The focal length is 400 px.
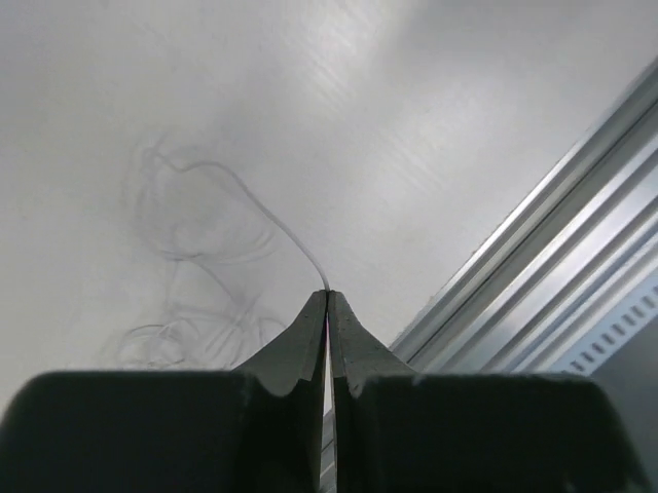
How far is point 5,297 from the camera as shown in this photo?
0.255 meters

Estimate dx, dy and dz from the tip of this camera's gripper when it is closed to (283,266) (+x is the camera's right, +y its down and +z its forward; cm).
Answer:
(-3.0, -0.8, 12.1)

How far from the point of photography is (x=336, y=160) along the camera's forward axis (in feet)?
0.806

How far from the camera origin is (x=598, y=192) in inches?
10.88

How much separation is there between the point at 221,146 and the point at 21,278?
0.154 m

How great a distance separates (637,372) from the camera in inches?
13.71

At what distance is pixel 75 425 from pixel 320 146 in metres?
0.224

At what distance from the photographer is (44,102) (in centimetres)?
21.4

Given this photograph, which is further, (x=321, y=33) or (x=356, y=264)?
(x=356, y=264)

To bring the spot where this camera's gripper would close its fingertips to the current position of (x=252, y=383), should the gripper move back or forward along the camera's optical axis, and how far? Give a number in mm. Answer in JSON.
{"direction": "back", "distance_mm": 114}

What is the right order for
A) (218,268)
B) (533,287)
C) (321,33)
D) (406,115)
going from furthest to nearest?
(533,287) → (218,268) → (406,115) → (321,33)

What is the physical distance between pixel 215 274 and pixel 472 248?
0.177 metres

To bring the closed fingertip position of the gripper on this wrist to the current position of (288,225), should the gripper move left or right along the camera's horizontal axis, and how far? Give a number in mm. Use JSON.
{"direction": "left", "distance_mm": 26}

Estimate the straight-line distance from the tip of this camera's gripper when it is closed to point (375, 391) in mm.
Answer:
117

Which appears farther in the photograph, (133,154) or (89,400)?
(133,154)

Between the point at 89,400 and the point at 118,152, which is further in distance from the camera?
the point at 118,152

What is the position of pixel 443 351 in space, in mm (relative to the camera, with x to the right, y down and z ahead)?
(88, 78, 316)

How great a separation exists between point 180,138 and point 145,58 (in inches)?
1.71

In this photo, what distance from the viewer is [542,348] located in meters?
0.323

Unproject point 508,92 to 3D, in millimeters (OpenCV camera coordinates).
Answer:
(107, -97, 241)

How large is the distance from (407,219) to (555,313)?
149 millimetres

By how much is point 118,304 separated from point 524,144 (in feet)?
0.935

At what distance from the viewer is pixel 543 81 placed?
0.791 feet

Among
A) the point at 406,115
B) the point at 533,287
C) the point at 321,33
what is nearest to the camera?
the point at 321,33

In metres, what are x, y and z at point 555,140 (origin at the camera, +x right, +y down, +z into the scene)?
(0.144, -0.073, 0.257)

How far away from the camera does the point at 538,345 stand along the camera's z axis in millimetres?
322

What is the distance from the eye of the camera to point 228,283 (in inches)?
10.64
